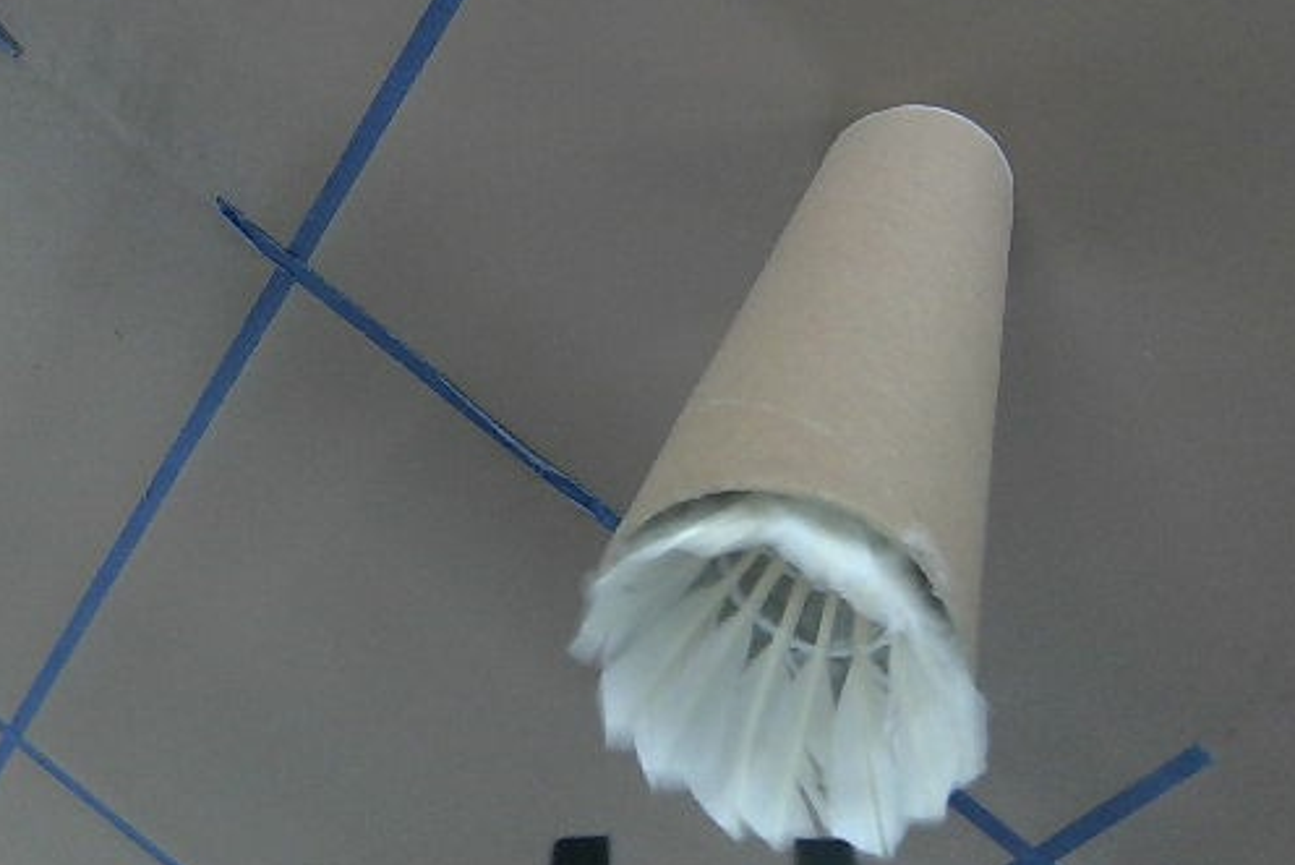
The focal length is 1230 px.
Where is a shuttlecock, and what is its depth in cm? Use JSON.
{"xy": [776, 636], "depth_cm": 23.1}
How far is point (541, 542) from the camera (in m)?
0.526
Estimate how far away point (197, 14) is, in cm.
47.7
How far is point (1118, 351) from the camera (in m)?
0.410
